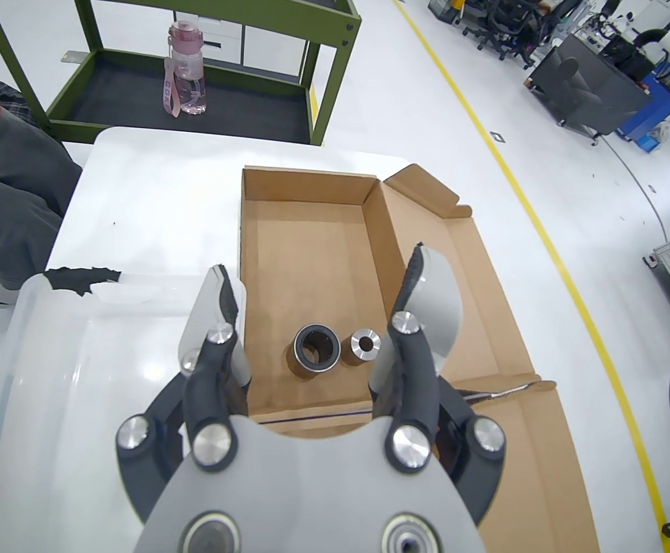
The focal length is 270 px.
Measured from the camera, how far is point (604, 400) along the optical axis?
49.16 inches

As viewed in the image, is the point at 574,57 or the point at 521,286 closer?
the point at 521,286

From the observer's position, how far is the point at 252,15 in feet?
1.332

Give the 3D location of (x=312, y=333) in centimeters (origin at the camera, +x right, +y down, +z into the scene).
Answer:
(-2.6, 6.3, 29.9)

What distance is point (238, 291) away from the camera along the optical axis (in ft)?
0.822

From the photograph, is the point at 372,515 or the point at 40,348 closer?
the point at 372,515

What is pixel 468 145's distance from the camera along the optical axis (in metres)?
1.848

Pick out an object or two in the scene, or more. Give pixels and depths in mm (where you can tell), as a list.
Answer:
- smaller silver cylinder (365, 347): 335 mm
- green rack (332, 20): 434 mm
- dark ring-shaped bushing (316, 351)
- pink water bottle (184, 70)
- clear plastic bin (45, 335)

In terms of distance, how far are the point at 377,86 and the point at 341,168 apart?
1.856 m

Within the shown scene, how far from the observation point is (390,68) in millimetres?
2068

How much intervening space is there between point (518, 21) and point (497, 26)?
26.8 cm

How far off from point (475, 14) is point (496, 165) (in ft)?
10.402

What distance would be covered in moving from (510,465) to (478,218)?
1440 mm

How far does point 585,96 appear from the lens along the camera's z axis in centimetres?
229.6

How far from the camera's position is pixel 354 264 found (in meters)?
0.424

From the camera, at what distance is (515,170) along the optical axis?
74.03 inches

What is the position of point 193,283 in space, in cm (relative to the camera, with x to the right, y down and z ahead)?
(-14.3, 0.7, 25.9)

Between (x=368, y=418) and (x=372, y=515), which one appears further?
(x=368, y=418)
